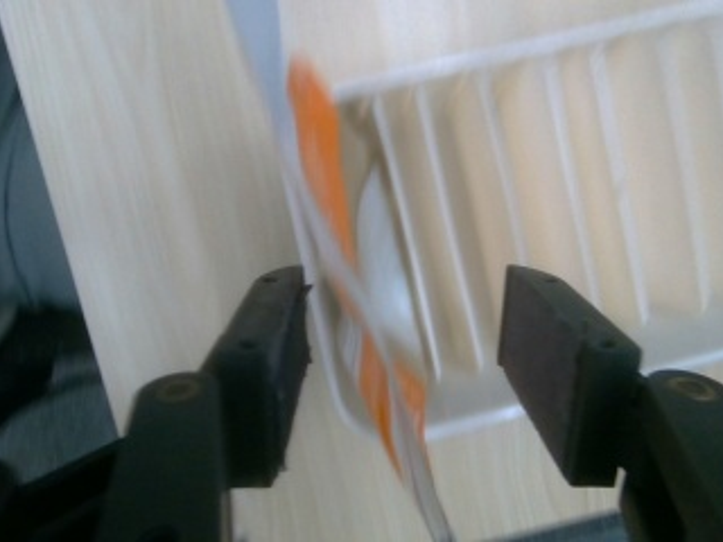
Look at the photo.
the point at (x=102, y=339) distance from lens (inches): 11
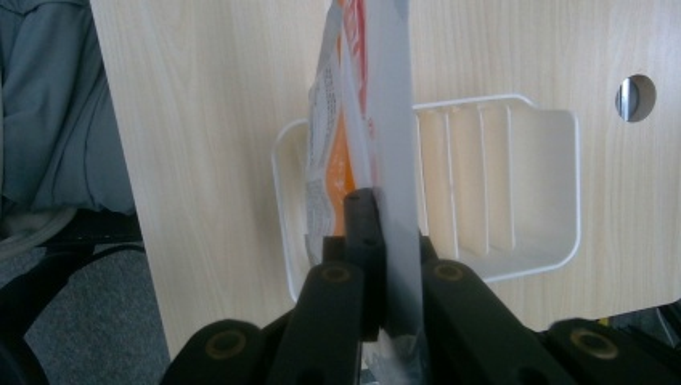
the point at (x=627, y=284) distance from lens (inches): 16
